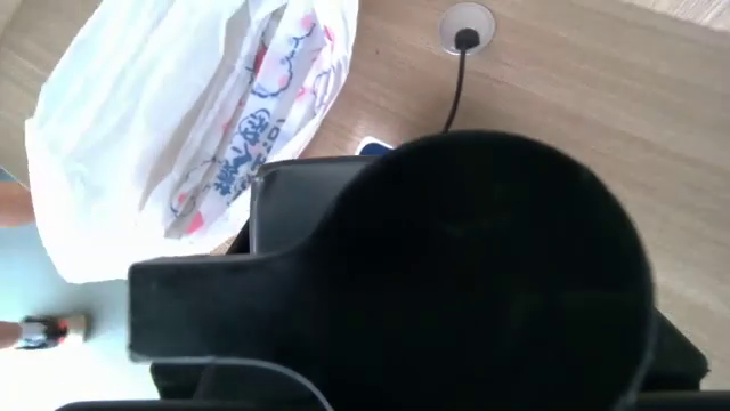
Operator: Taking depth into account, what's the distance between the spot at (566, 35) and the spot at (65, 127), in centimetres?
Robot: Close to 45.6 cm.
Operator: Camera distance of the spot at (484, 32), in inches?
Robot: The camera is 14.9 in from the spot at (484, 32).
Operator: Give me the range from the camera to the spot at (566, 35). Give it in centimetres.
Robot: Estimated at 36.0 cm.
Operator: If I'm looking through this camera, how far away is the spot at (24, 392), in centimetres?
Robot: Maybe 126.3 cm.
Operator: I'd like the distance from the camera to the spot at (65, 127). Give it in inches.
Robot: About 11.7 in.
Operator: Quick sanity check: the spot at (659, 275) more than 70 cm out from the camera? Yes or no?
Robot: no
